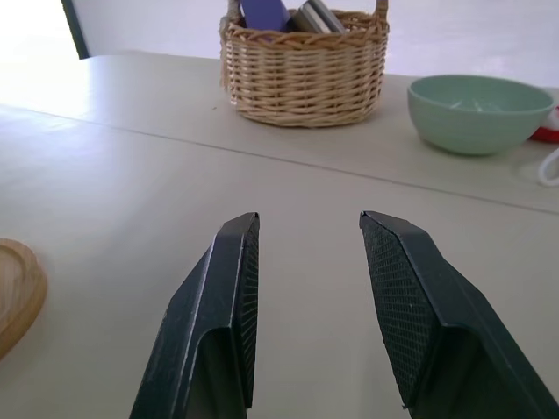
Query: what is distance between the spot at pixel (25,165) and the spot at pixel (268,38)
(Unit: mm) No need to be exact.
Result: 280
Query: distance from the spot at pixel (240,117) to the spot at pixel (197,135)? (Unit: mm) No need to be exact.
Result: 68
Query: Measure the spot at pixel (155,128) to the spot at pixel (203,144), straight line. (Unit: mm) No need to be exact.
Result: 82
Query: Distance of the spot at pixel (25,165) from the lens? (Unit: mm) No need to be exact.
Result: 346
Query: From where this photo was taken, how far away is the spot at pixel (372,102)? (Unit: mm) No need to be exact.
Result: 414
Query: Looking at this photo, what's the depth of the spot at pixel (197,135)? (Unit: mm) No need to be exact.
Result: 395
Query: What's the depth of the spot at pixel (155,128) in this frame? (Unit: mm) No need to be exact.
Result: 418
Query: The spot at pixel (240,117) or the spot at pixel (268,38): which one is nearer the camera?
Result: spot at pixel (268,38)
